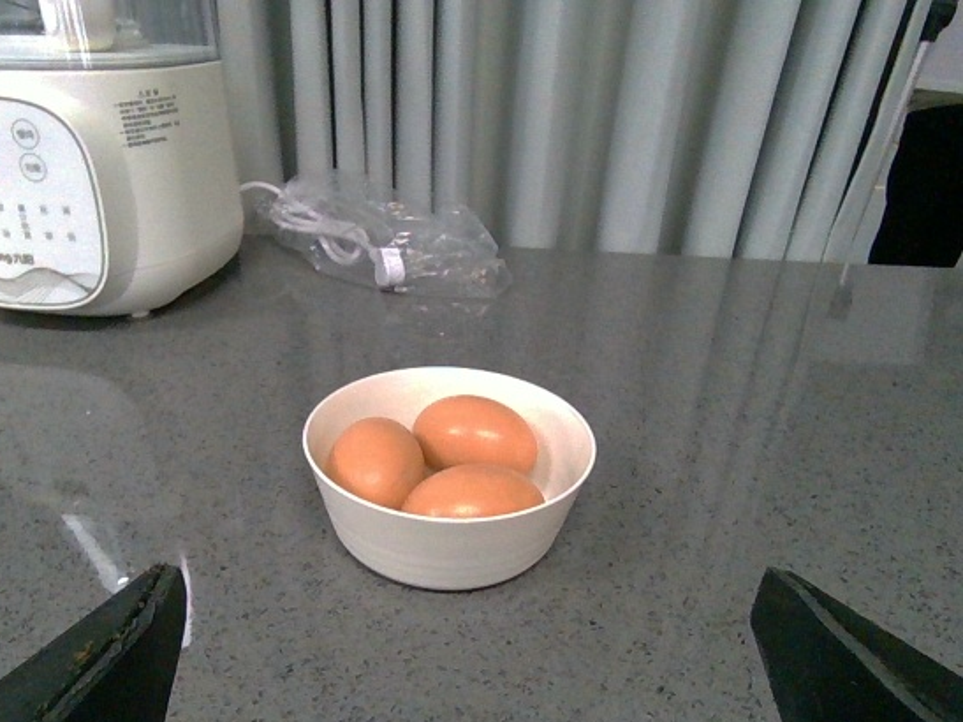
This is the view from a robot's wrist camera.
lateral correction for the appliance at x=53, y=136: left
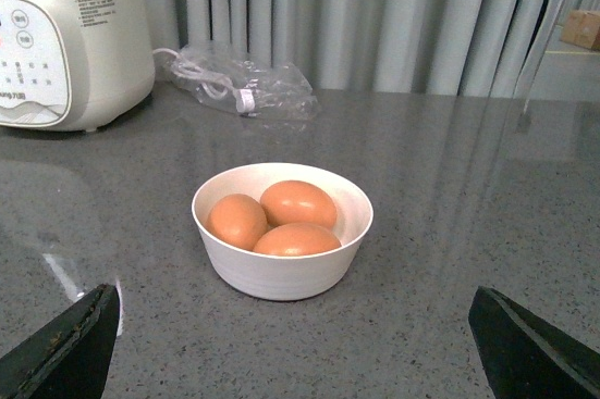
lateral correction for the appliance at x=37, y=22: left
